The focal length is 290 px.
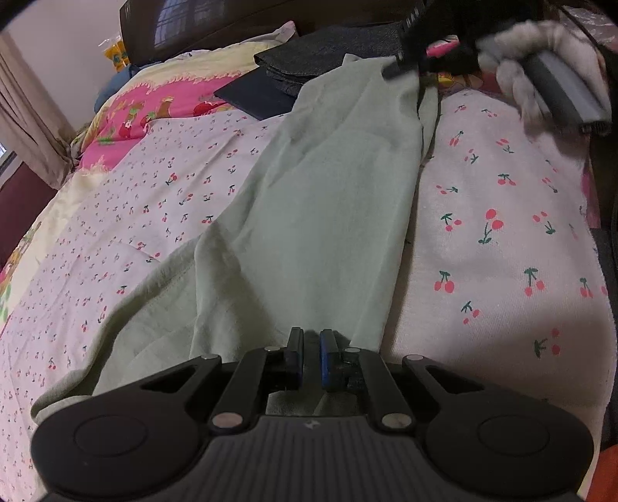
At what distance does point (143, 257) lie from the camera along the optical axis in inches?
10.05

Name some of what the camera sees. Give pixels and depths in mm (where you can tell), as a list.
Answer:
- dark grey folded garment (340, 50)
- dark headboard (216, 23)
- cherry-print bedspread (502, 239): 119 mm

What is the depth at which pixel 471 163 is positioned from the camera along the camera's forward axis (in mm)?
157

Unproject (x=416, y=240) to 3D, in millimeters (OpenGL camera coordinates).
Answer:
(60, 16, -157)

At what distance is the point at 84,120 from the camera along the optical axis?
1.423 metres

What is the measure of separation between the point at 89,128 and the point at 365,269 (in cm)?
127.3

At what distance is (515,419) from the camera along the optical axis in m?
0.050

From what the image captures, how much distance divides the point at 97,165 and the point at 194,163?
0.472 metres

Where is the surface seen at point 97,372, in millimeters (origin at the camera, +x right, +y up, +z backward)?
(-179, -87, -181)

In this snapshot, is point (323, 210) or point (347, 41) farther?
point (347, 41)

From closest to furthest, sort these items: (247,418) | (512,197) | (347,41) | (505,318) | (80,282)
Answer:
(247,418) → (505,318) → (512,197) → (80,282) → (347,41)

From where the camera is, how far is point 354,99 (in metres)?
0.231

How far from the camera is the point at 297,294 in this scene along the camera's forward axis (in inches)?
6.67

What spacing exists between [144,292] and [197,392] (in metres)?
0.174

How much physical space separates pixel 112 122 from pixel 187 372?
2.846 feet

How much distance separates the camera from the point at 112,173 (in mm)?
494

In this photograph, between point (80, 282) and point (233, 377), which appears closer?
point (233, 377)

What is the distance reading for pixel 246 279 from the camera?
0.605ft
